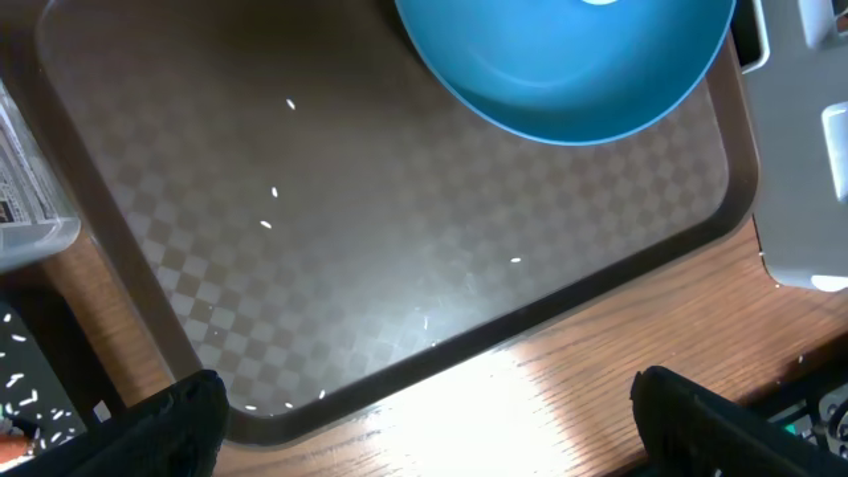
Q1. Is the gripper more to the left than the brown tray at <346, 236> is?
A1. No.

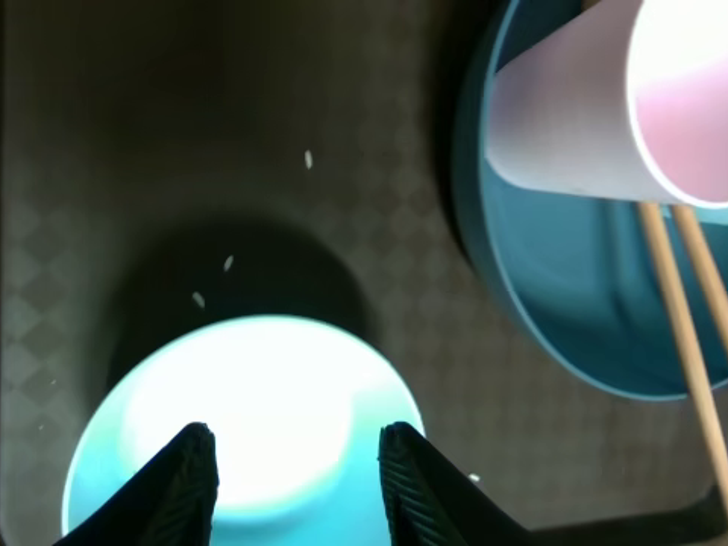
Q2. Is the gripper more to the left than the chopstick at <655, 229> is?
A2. Yes.

